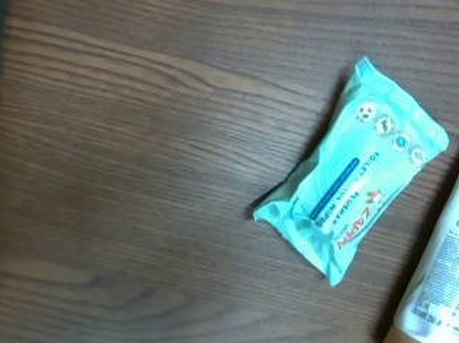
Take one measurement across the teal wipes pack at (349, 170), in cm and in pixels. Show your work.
Real size ≈ 12.3 cm
Edges: (292, 243), (409, 96)
Size in the image = √((409 - 292)² + (243 - 96)²) = 188 px
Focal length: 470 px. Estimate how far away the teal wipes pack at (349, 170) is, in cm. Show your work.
Depth = focal length × real size / size in the image = 470 × 12.3 / 188 = 30.8 cm
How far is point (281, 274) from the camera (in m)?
0.349
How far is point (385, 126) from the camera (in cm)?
30.4
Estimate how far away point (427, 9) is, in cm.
32.1
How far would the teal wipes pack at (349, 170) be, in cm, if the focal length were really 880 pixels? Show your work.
Depth = focal length × real size / size in the image = 880 × 12.3 / 188 = 57.6 cm
